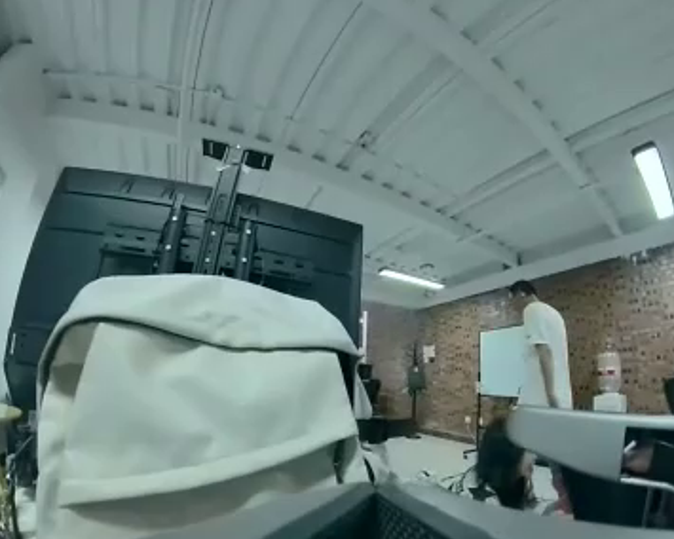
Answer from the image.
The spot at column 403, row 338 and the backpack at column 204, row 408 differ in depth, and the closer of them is the backpack at column 204, row 408.
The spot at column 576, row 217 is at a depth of 3.18 m.
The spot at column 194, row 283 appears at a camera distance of 0.32 m.
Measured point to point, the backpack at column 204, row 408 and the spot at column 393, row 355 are 5.02 m apart.
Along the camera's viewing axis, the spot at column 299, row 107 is 2.31 m out.
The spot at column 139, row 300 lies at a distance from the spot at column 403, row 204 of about 3.36 m.
